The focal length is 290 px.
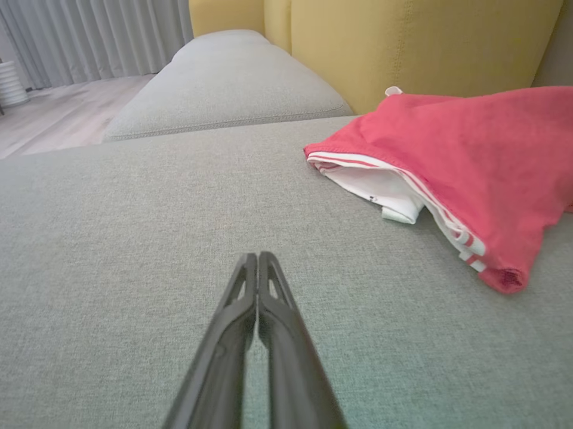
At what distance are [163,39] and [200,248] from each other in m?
3.720

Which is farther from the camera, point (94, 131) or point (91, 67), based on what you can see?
point (91, 67)

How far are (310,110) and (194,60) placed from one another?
72.3cm

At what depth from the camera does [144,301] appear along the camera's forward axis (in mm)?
171

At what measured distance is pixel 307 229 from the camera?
22.3cm

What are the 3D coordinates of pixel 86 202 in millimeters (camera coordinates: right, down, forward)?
(-183, -11, 251)

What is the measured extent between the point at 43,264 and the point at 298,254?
18.6cm

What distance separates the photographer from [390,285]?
0.606ft

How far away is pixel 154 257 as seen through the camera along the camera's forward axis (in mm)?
198

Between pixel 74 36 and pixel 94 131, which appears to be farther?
pixel 74 36

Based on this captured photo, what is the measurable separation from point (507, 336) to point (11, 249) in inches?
13.40

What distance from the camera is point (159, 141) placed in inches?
15.05

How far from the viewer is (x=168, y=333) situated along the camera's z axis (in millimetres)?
156

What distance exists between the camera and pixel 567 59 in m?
0.554

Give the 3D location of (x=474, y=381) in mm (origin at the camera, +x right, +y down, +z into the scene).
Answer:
(91, 81, 143)

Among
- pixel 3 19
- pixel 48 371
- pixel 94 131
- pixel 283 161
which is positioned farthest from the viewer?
pixel 3 19

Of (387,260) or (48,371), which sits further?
(387,260)

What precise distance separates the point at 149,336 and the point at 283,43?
68.09 inches

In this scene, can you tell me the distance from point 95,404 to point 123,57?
3.905 metres

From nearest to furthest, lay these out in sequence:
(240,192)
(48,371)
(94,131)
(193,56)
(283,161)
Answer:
(48,371)
(240,192)
(283,161)
(193,56)
(94,131)

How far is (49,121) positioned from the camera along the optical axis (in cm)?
196.3

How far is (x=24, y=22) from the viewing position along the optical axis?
109.96 inches

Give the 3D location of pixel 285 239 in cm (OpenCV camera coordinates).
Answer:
(-0.1, 1.9, 21.3)
